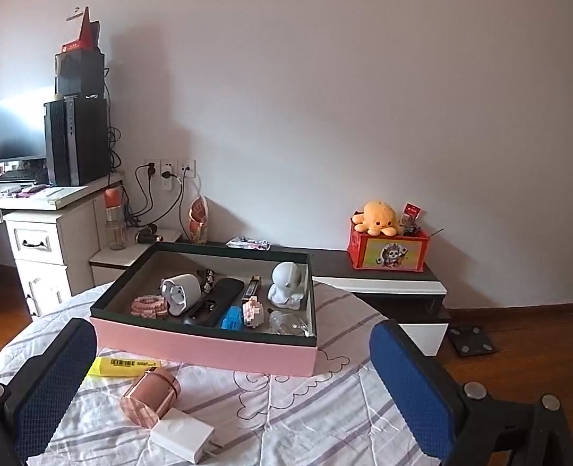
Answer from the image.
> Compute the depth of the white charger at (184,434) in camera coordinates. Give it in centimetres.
about 24.6 centimetres
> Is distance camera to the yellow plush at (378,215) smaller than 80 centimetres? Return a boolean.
false
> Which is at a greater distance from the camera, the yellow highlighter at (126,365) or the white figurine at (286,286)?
the white figurine
